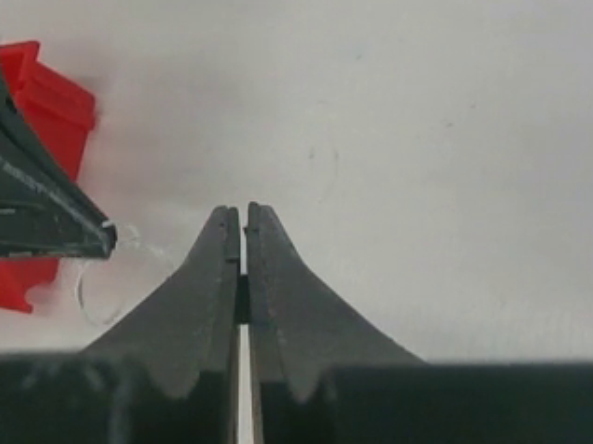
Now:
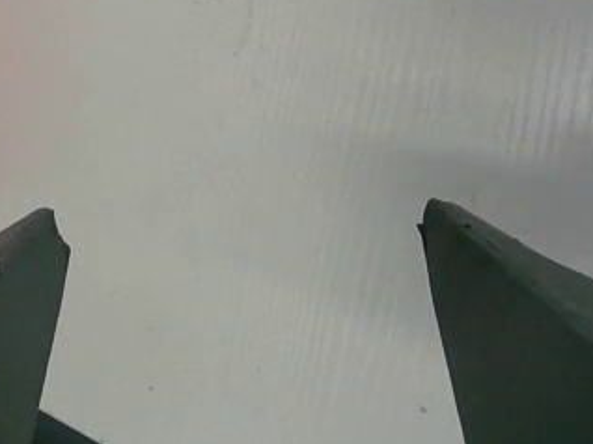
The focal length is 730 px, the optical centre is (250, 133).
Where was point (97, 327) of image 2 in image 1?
hidden
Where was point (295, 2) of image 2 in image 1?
[371, 165]
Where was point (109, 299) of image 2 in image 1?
hidden
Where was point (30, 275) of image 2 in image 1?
on the gripper
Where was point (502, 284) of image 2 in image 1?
on the gripper
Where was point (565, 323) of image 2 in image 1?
on the gripper
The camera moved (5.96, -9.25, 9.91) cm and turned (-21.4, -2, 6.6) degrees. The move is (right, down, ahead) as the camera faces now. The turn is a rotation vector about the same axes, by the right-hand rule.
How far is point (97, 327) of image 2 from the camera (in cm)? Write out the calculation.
Same point in image 1: hidden, so can't triangulate
Depth by eye: about 36.6 cm
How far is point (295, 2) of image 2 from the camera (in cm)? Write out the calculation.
Same point in image 1: (371, 165)
Lens distortion: small
With the camera's turn undone = (371, 165) rotated by (21.4, 2, -6.6) degrees = (392, -134)
Parallax in y = -134 - 2 = -136 px
Pixels from centre = -134 - 133 = -267 px
Depth = (focal length * move down - pixels from centre * move ahead) / parallax = (730 * (-9.25) - (-267) * 9.91) / (-136) = (-6752.5 - (-2645.97)) / (-136) = -4106.53 / (-136) = 30.2 cm
